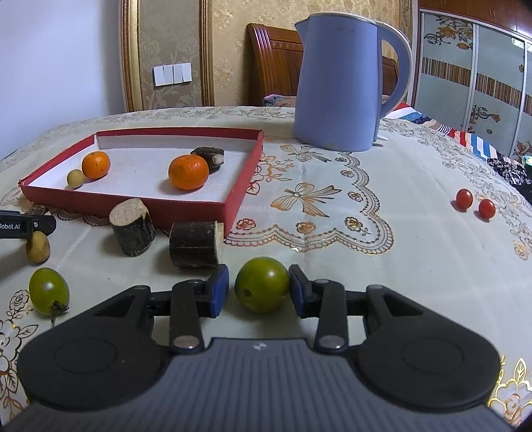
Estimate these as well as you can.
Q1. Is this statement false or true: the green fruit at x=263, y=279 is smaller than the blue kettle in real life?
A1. True.

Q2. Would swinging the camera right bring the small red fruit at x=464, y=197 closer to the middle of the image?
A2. Yes.

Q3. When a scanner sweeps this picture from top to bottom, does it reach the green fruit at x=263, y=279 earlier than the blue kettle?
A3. No.

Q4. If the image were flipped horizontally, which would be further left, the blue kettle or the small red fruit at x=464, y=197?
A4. The small red fruit.

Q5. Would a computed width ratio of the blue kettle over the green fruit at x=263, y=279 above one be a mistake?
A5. No.

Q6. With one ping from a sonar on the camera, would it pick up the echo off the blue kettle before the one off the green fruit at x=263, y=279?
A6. No.

